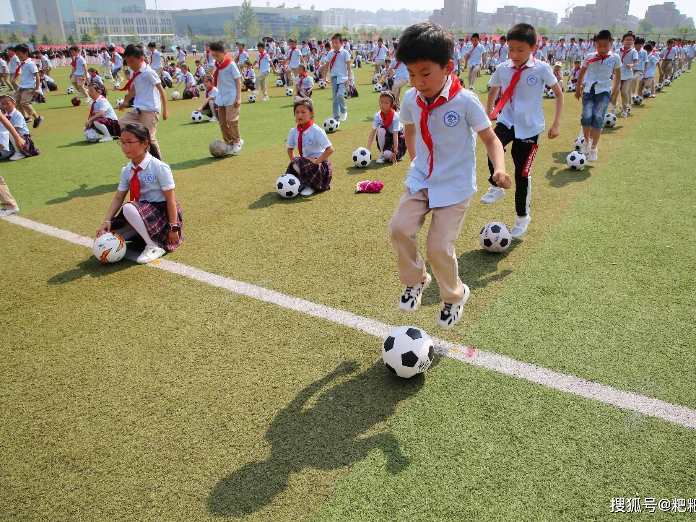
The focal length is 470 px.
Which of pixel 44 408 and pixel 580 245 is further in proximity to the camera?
pixel 580 245

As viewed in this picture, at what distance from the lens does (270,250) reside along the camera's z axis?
603 centimetres

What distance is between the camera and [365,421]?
3.19m

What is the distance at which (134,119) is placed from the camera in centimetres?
928

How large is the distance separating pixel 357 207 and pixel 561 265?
3.29 metres

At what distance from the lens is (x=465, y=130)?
343 cm

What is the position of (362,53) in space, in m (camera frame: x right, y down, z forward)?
(1.45, -20.69, 47.26)

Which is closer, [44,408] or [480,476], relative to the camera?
[480,476]

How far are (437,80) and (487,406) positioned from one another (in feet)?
7.40

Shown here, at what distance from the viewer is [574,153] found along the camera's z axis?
9.00 meters

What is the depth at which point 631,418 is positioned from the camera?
10.0 ft

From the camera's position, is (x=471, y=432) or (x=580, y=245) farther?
(x=580, y=245)

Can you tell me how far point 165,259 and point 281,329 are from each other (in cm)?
246

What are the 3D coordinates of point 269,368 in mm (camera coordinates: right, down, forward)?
(-624, 852, 3788)

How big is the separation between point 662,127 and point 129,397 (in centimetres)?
1489

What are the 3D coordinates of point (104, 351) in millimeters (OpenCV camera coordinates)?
(-2112, 784, 4173)

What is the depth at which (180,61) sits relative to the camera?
1137 inches

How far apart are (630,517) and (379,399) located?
161 centimetres

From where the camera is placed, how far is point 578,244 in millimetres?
5795

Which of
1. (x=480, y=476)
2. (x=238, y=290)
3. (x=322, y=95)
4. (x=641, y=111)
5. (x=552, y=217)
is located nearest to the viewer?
(x=480, y=476)

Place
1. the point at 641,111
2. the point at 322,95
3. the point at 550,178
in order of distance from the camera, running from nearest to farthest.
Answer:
the point at 550,178 < the point at 641,111 < the point at 322,95

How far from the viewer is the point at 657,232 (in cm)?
608

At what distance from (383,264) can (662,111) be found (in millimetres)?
15355
